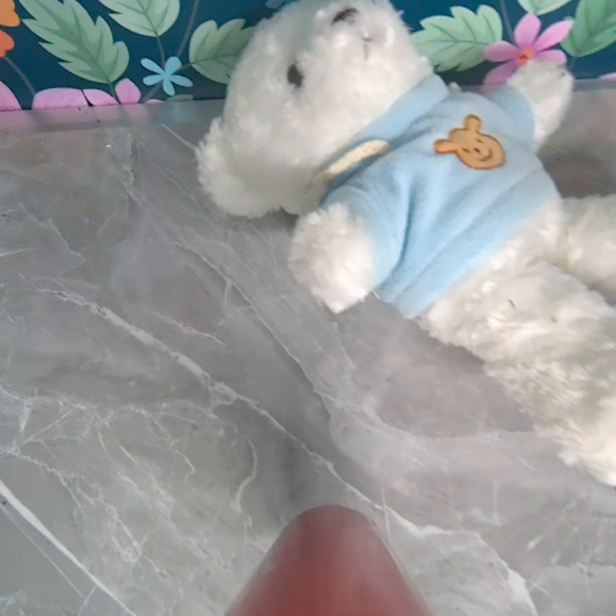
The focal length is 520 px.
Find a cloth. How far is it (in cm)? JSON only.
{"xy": [453, 186], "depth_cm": 25.2}
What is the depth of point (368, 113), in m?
0.259
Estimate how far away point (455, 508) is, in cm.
32.1
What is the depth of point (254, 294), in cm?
34.4
